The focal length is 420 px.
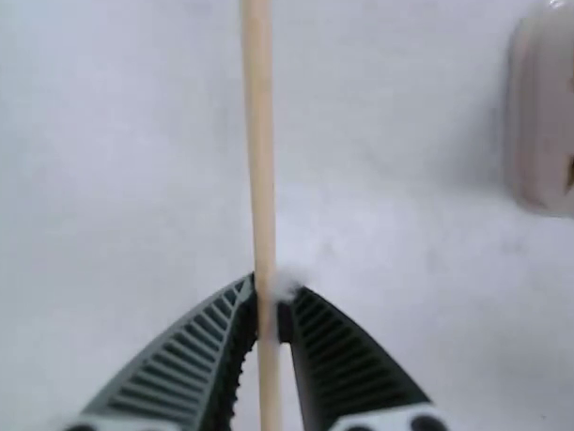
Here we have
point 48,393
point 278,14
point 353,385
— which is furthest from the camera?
point 48,393

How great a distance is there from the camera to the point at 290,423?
185 millimetres

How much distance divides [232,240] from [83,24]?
0.299 ft

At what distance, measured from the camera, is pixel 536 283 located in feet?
0.55

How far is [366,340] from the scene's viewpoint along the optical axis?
0.336 feet

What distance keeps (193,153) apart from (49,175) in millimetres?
56

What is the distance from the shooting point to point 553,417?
0.598ft

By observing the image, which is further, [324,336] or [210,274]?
[210,274]

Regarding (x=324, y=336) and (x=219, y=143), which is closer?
(x=324, y=336)

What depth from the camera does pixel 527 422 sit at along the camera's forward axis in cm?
18.3

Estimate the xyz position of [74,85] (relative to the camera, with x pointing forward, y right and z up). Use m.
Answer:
(0.151, -0.075, 0.046)

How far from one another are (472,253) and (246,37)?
0.12 meters

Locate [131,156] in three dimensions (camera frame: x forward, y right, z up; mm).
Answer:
(158, -58, 22)

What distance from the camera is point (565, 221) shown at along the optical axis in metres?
0.16

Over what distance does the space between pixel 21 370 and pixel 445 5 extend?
0.728 feet

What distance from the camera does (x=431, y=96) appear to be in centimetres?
14.8

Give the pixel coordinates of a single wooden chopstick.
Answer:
(260,157)

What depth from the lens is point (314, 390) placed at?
91 millimetres
